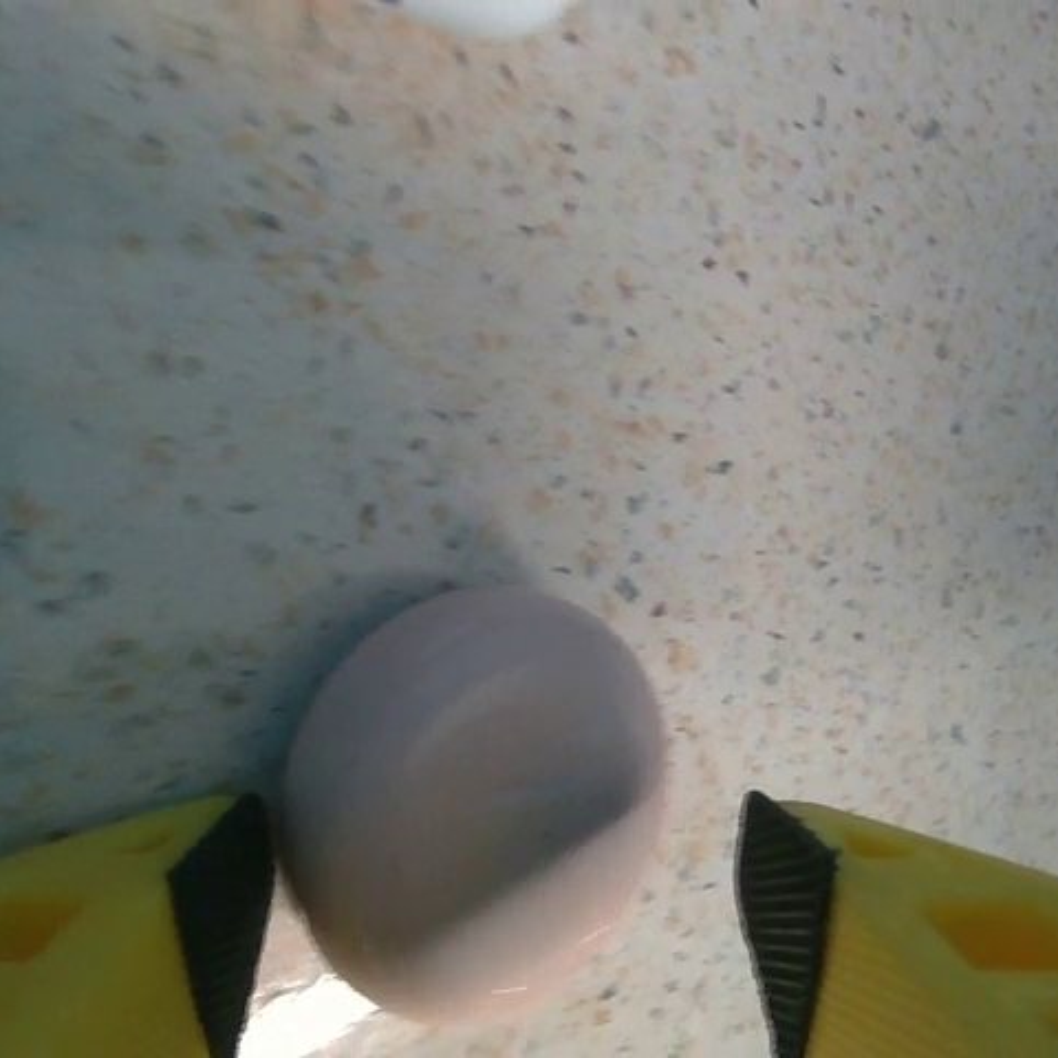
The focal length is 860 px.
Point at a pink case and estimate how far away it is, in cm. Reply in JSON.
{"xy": [470, 794], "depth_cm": 9.1}
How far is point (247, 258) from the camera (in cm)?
9.2
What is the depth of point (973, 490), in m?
0.190
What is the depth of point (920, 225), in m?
0.171
